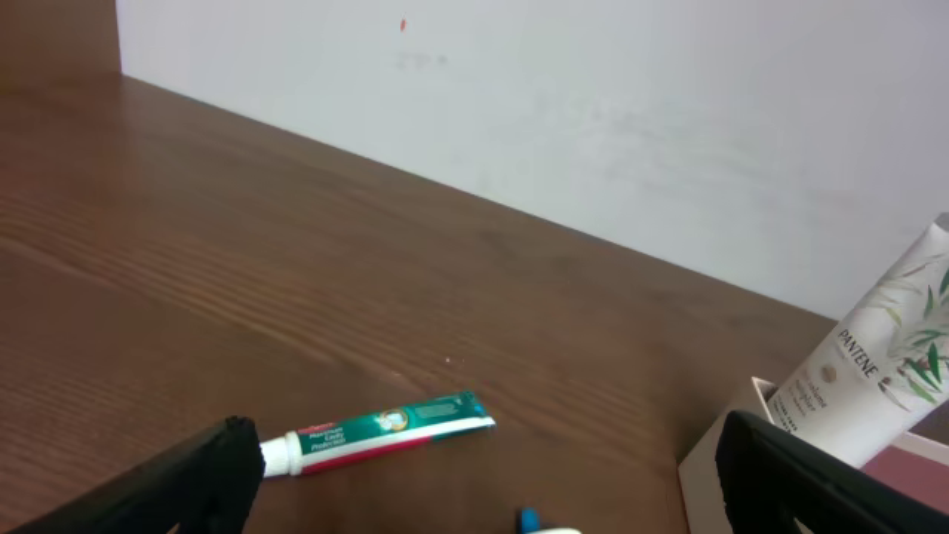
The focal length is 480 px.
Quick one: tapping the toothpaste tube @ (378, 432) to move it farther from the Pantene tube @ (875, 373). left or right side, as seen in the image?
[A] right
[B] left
A
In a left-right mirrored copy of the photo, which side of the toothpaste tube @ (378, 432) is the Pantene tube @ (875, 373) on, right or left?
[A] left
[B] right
A
